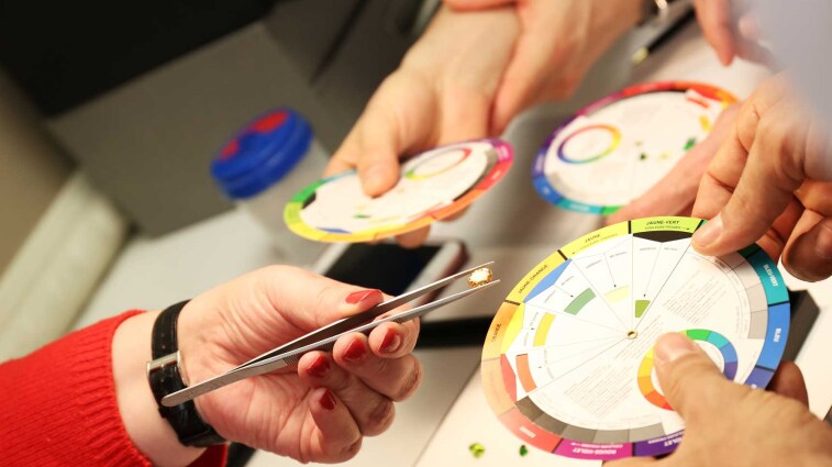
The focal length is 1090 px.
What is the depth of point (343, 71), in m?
0.804
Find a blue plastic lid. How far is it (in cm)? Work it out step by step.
Pixel: (262, 153)
Endpoints: (220, 187), (304, 119)
Size in pixels = √((304 − 220)² + (187 − 119)²) = 108 px
True size ≈ 6.5 cm
Distance from the camera = focal length × true size / size in pixels = 1090 × 6.5 / 108 = 65.6 cm
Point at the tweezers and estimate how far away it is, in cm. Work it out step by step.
Pixel: (330, 337)
Endpoints: (162, 403), (491, 262)
Size in pixels = √((491 − 162)² + (403 − 262)²) = 358 px
True size ≈ 14.8 cm
Distance from the camera = focal length × true size / size in pixels = 1090 × 14.8 / 358 = 45.1 cm
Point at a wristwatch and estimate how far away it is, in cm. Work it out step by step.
Pixel: (175, 382)
Endpoints: (158, 314), (193, 446)
Size in pixels = √((193 − 158)² + (446 − 314)²) = 137 px
True size ≈ 6.5 cm
Distance from the camera = focal length × true size / size in pixels = 1090 × 6.5 / 137 = 51.7 cm
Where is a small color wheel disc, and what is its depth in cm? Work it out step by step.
Pixel: (616, 331)
Endpoints: (488, 397), (778, 269)
Size in pixels = √((778 − 488)² + (397 − 269)²) = 317 px
True size ≈ 12.0 cm
Distance from the camera = focal length × true size / size in pixels = 1090 × 12.0 / 317 = 41.3 cm
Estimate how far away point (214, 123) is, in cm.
79.8
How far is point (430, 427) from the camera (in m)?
0.524
